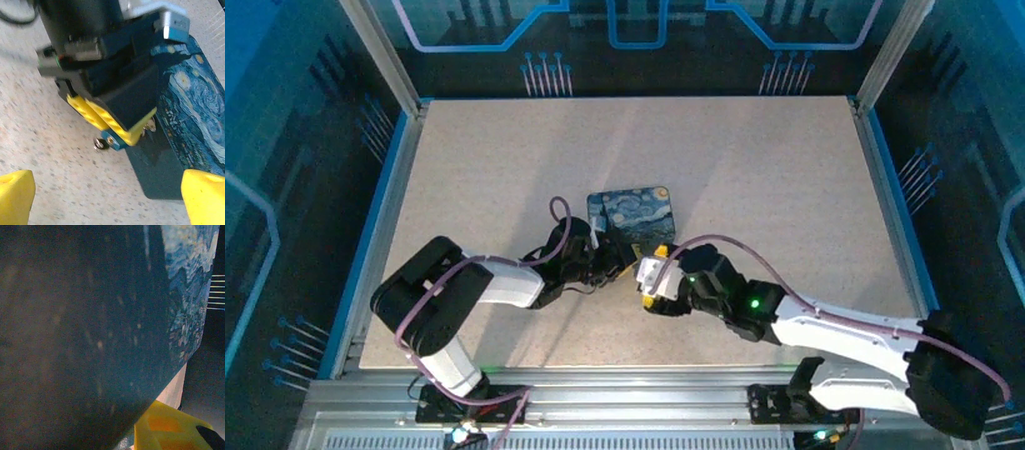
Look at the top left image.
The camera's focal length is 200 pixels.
Distance from the claw tips to the key seen at (100, 144) is estimated at 13 cm.
Distance from the fingertips to the small blue padlock seen at (115, 142): 8 cm.
